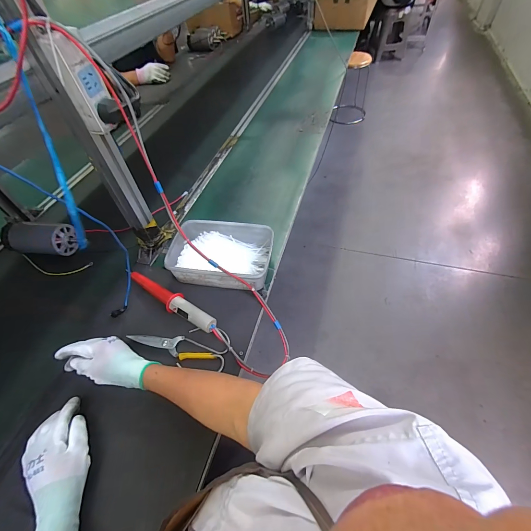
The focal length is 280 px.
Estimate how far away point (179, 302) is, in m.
0.57
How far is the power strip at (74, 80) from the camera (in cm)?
41.3
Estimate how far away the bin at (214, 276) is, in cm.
64.0
